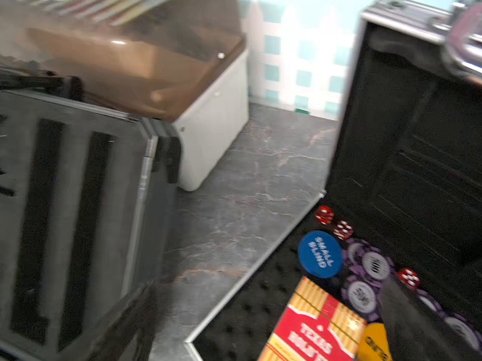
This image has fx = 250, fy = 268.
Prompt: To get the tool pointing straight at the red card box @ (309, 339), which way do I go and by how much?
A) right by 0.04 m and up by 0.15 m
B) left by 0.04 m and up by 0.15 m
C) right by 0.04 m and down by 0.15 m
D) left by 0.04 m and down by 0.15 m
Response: C) right by 0.04 m and down by 0.15 m

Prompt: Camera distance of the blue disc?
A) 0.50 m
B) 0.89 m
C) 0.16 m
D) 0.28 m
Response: D) 0.28 m

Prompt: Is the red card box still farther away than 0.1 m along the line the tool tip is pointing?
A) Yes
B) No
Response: B) No

